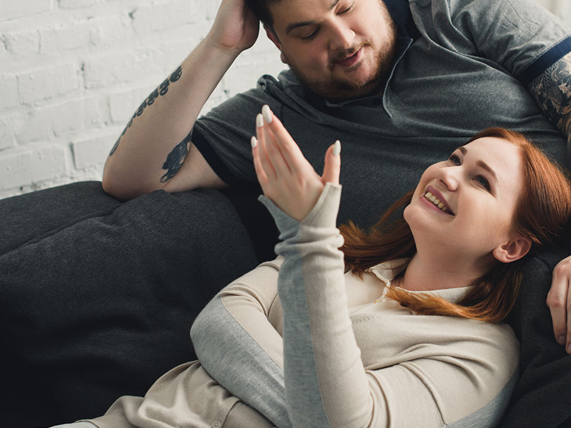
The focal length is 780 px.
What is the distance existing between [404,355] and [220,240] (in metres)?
0.55

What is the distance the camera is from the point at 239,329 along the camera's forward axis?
1.24m

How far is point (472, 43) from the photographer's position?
1.62 meters

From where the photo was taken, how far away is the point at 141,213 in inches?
61.1

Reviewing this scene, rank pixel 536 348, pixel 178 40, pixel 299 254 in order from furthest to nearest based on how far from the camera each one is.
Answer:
pixel 178 40 → pixel 536 348 → pixel 299 254

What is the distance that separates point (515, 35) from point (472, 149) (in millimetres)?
425

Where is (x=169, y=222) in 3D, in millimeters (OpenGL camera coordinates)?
(-225, -15, -1548)

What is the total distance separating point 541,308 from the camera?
1.19 m

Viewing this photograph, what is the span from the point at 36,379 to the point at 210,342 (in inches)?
15.2

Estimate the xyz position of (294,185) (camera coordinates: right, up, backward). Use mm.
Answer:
(11, 33, -908)

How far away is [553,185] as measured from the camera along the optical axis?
1.27 m

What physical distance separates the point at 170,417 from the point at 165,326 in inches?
11.4

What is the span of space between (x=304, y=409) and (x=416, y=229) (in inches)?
14.9

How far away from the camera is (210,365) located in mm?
1269

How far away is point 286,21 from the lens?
158 cm

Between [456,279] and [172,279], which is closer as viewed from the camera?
[456,279]

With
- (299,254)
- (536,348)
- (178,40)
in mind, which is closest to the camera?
(299,254)

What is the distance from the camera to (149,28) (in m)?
2.28

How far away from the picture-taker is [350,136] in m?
1.67

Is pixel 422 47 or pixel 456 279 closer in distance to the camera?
pixel 456 279

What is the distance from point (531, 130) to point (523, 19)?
0.25 metres

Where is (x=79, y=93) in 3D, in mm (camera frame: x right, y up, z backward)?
(-584, 346, -2267)

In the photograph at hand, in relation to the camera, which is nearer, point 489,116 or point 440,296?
point 440,296
